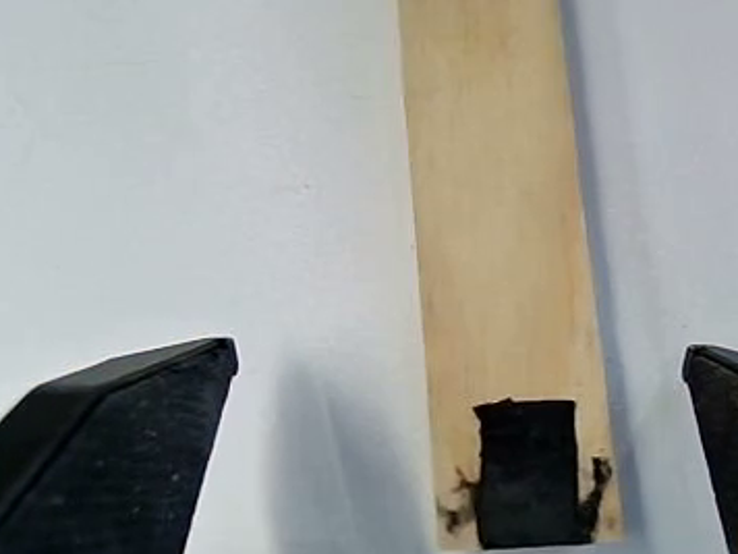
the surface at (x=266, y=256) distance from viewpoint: 12.3 centimetres
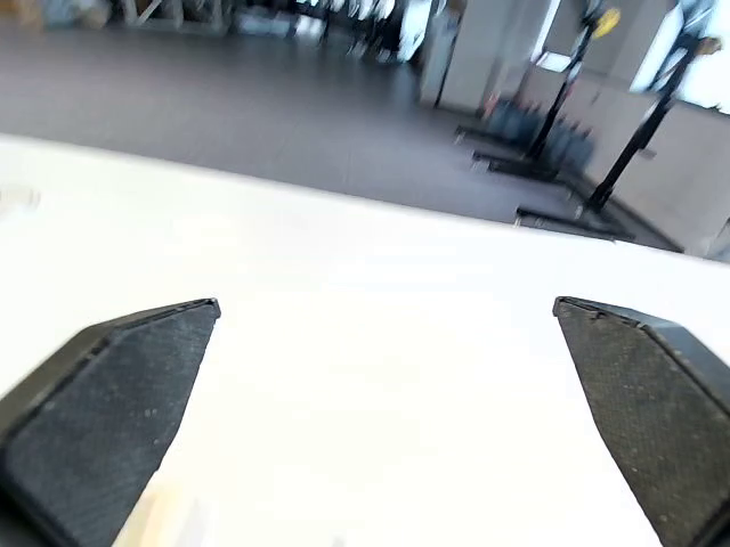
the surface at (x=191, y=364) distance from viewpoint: 8.4 centimetres
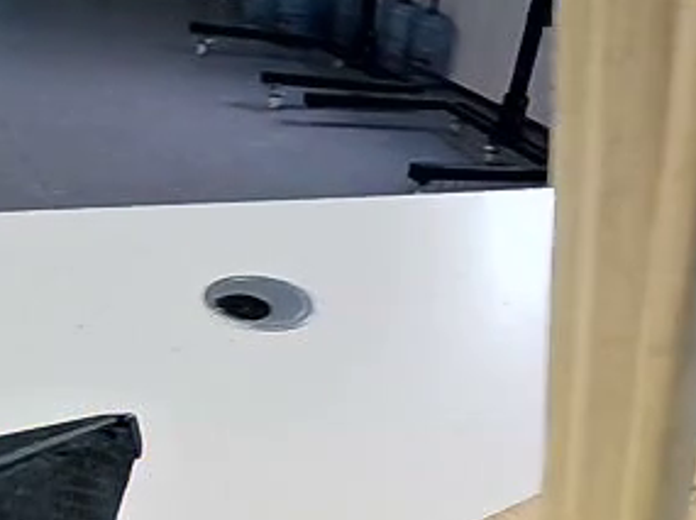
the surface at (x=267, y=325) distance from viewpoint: 39.5 centimetres
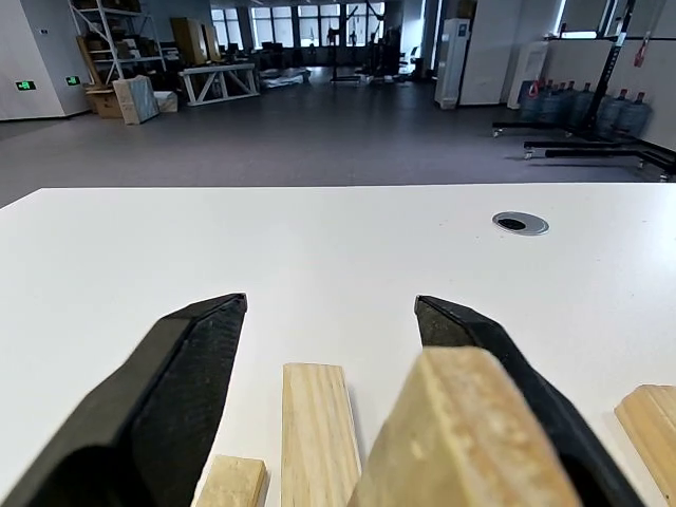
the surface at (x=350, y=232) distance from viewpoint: 37.3 centimetres
